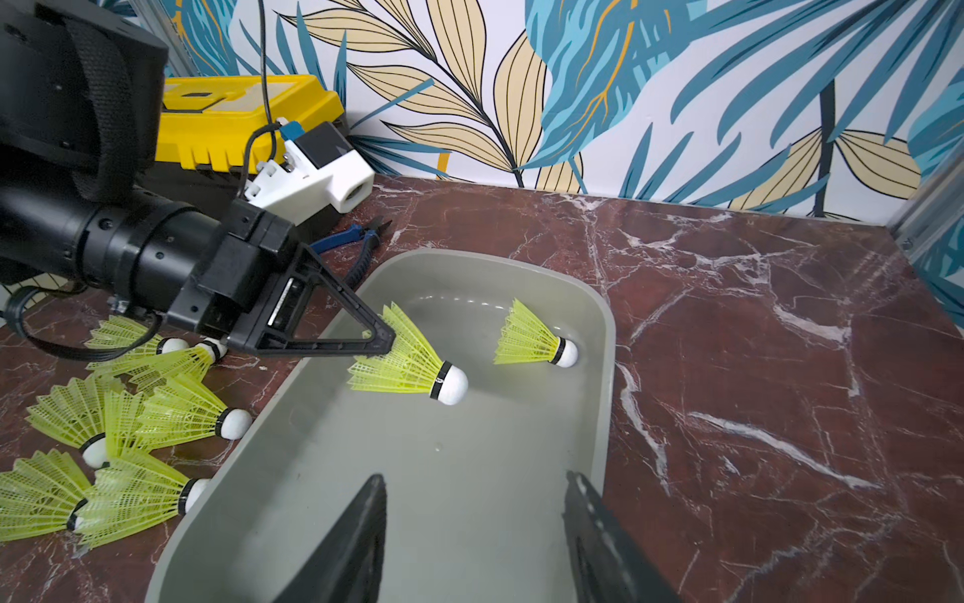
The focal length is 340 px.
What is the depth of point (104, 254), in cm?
16.6
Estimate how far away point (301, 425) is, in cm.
30.4
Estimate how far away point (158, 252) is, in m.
0.172
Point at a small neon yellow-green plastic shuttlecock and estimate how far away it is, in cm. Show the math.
Location: (142, 493)
Opposite edges: (123, 454), (150, 526)
Size in the image = √((150 - 123)² + (526 - 454)²) = 77 px
Physical size ≈ 6.7 cm
Distance from the camera = focal length · physical size / size in the image = 340 · 6.7 / 77 = 29.6 cm
